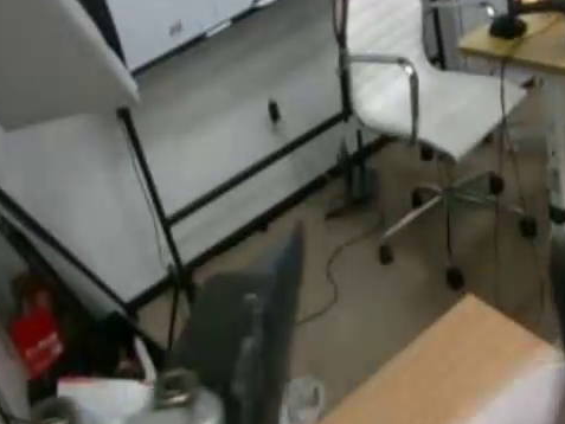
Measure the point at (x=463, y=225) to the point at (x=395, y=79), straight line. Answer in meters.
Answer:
0.70 m
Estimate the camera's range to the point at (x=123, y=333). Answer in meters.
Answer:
2.62 m
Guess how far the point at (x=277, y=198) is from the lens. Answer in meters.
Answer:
3.16 m
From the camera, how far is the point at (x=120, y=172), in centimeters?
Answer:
283 cm
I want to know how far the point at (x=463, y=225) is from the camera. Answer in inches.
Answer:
102 in
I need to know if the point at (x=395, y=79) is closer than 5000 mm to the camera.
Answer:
Yes
